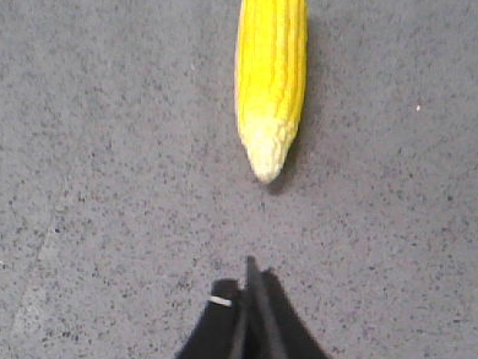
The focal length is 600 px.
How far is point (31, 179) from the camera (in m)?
0.376
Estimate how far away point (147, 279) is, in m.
0.330
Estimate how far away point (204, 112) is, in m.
0.418
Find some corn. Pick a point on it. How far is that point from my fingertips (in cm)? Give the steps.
Where the fingertips would meet: at (253, 324), depth ≈ 11.7 cm
Corn: at (272, 16), depth ≈ 41.4 cm
Ahead = object depth − fingertip depth = 41.4 − 11.7 = 29.7 cm
Right of the fingertips ≈ 2.1 cm
Down from the fingertips ≈ -12.9 cm
Distance = √(ahead² + right² + down²) = √(29.7² + 2.1² + (-12.9)²) = 32.4 cm
